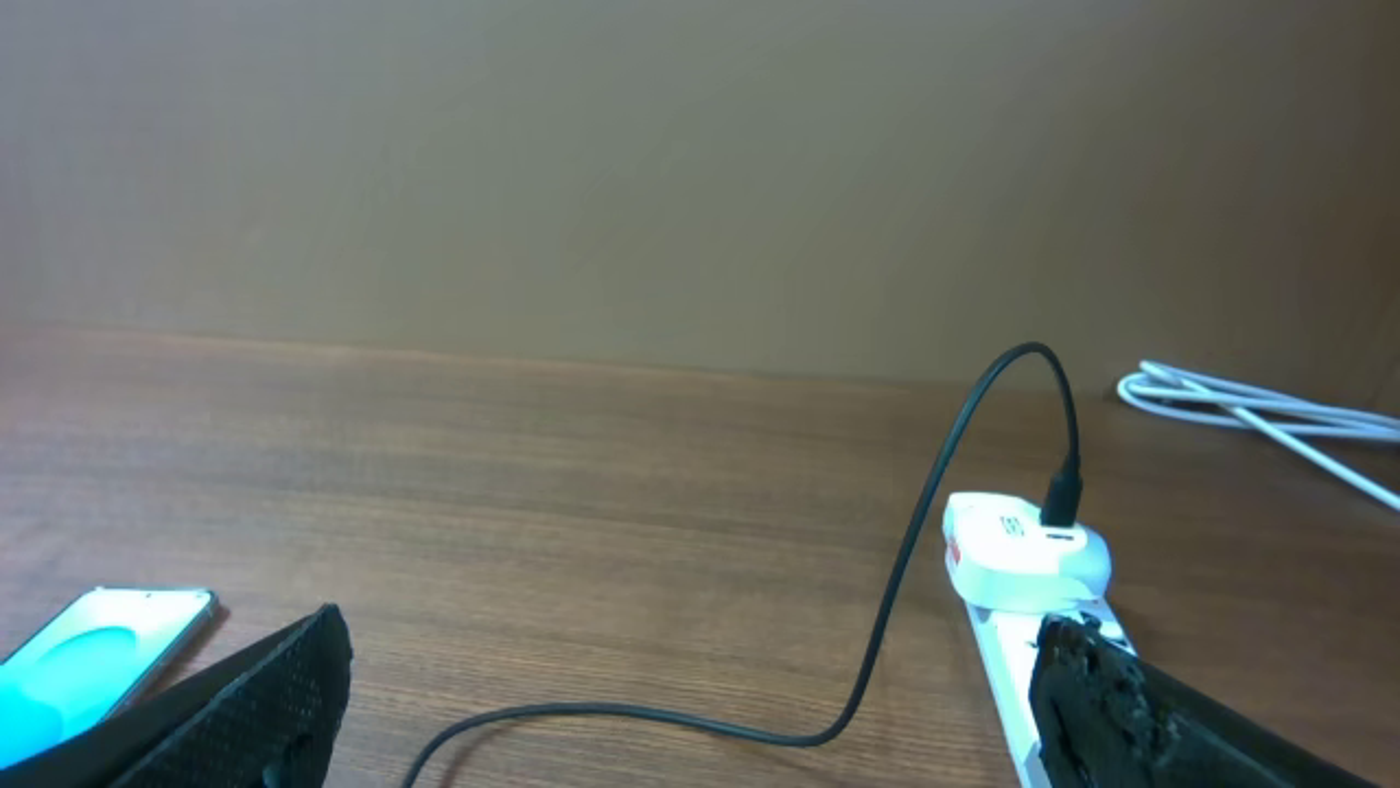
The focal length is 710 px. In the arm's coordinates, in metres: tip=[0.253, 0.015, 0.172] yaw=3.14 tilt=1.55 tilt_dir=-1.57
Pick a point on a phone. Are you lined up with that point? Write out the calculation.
Phone: pixel (99, 659)
Spot straight below the gripper: below the picture
Error right in the picture ≈ -0.259 m
Error up in the picture ≈ 0.159 m
Picture right, in the arm's axes = (cos(yaw), sin(yaw)) = (cos(3.14), sin(3.14)) = (-1.000, 0.002)
Picture up, in the arm's axes = (-sin(yaw), cos(yaw)) = (-0.002, -1.000)
Move = error right × picture right + error up × picture up = -0.259 × (-1.000, 0.002) + 0.159 × (-0.002, -1.000) = (0.259, -0.160) m
Target = tip + move = (0.253, 0.015) + (0.259, -0.160) = (0.512, -0.145) m
Length of the move = √(0.259² + (-0.160)²) = 0.304 m
Lined up (within 0.02 m)? 0.304 ≥ 0.02, so no
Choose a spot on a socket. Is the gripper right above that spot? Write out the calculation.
Socket: pixel (1029, 557)
Spot straight below the gripper: below the picture
Error right in the picture ≈ 0.159 m
Error up in the picture ≈ 0.193 m
Picture right, in the arm's axes = (cos(yaw), sin(yaw)) = (cos(3.14), sin(3.14)) = (-1.000, 0.002)
Picture up, in the arm's axes = (-sin(yaw), cos(yaw)) = (-0.002, -1.000)
Move = error right × picture right + error up × picture up = 0.159 × (-1.000, 0.002) + 0.193 × (-0.002, -1.000) = (-0.159, -0.193) m
Target = tip + move = (0.253, 0.015) + (-0.159, -0.193) = (0.094, -0.178) m
Length of the move = √((-0.159)² + (-0.193)²) = 0.250 m
Lined up (within 0.02 m)? 0.250 ≥ 0.02, so no
